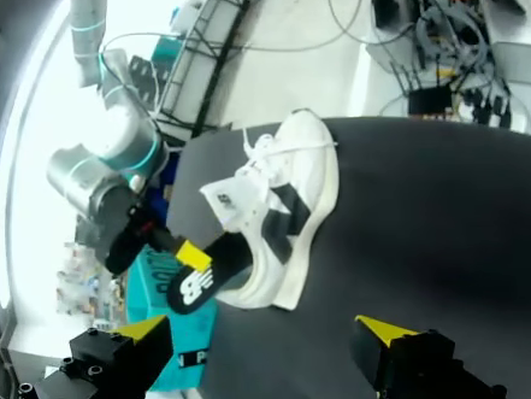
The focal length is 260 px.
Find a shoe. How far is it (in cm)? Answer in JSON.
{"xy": [279, 197], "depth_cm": 31.5}
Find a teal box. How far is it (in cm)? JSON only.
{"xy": [151, 273], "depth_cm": 58.8}
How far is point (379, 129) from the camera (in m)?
0.279
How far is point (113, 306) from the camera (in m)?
2.813
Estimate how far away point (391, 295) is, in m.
0.241
